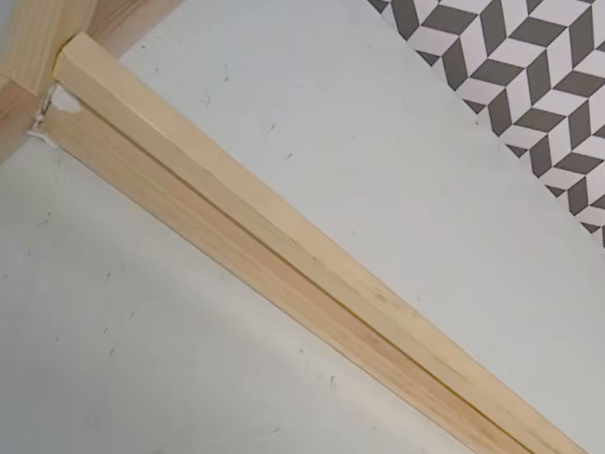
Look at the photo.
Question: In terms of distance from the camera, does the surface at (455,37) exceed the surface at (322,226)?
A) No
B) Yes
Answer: B

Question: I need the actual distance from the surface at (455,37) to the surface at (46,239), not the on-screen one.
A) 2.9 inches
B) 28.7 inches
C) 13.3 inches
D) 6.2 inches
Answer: C

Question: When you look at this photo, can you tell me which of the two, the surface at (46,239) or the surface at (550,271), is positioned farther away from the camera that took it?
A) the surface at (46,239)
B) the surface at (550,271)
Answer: B

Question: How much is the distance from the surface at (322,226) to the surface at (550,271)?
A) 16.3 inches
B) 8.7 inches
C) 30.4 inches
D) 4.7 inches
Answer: B

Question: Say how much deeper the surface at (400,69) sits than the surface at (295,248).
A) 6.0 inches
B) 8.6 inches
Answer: B

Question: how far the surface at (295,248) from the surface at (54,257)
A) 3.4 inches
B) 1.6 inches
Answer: A

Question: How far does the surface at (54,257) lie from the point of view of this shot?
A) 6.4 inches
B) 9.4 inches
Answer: B

